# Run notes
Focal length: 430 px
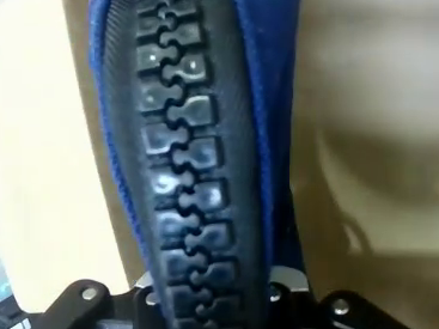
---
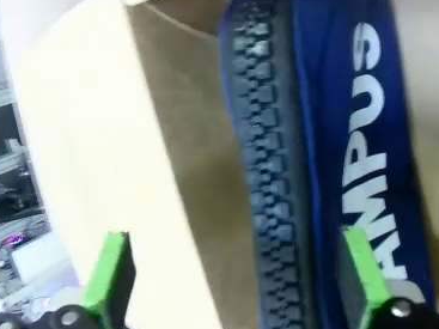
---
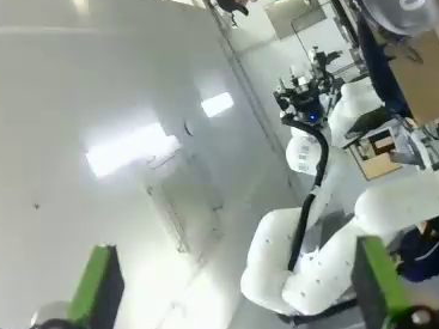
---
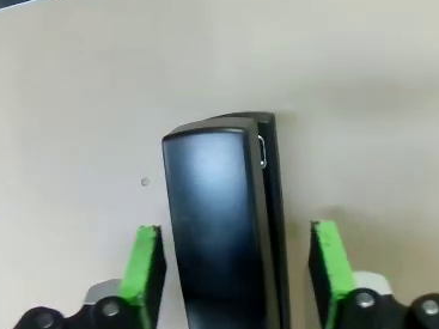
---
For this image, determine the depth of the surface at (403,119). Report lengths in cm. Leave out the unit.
16

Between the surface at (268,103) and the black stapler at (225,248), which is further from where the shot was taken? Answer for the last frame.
surface at (268,103)

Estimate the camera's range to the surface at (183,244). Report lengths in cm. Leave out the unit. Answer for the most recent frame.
13

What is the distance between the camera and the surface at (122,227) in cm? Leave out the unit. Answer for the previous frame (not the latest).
265

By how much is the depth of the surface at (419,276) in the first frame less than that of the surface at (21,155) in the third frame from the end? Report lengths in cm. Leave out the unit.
158

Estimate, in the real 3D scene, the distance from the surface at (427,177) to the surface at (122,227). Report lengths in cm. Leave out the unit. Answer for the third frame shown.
212

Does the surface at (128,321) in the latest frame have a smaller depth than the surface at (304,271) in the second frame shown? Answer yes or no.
yes

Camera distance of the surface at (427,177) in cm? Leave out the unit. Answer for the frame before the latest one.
86

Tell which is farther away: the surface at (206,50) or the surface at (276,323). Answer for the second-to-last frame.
surface at (206,50)

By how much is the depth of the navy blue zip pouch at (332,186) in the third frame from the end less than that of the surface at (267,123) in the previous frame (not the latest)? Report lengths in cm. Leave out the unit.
584

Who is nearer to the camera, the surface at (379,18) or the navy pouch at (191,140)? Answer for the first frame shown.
navy pouch at (191,140)

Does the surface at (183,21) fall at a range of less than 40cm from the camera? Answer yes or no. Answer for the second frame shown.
yes

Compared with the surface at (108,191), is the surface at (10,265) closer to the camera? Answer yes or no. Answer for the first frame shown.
no

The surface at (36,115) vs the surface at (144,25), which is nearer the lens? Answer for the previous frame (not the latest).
surface at (36,115)

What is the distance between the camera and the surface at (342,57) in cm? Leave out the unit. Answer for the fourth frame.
17

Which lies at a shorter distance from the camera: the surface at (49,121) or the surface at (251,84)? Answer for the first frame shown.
surface at (251,84)

